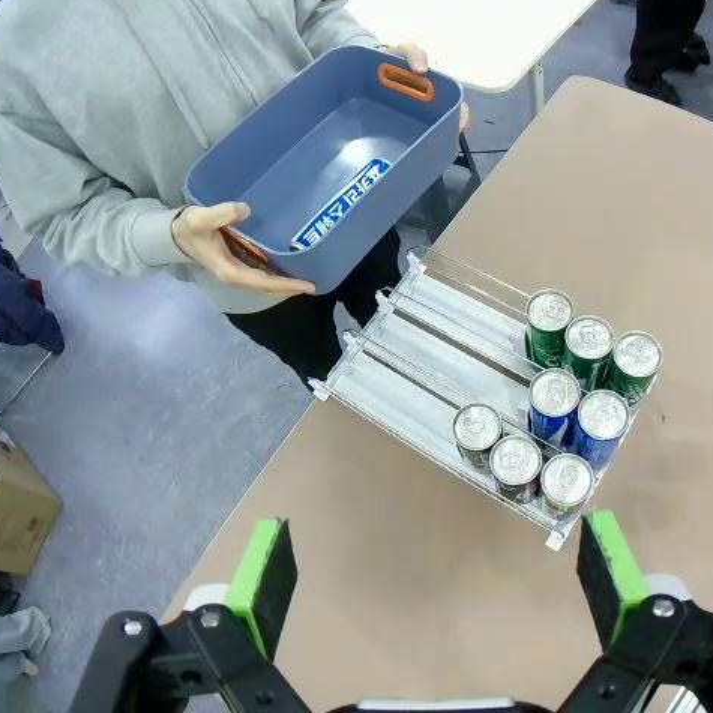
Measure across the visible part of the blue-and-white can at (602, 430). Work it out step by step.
Real size ≈ 4.8 cm
Opposite edges: (576, 418), (620, 439)
Apparent size = √((620 - 576)² + (439 - 418)²) = 49 px
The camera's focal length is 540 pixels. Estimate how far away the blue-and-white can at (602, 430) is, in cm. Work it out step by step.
Depth = focal length · real size / apparent size = 540 · 4.8 / 49 = 52.9 cm
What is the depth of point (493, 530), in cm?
61.5
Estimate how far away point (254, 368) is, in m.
1.819
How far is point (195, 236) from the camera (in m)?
0.487
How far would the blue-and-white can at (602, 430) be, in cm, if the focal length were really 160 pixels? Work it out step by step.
Depth = focal length · real size / apparent size = 160 · 4.8 / 49 = 15.7 cm
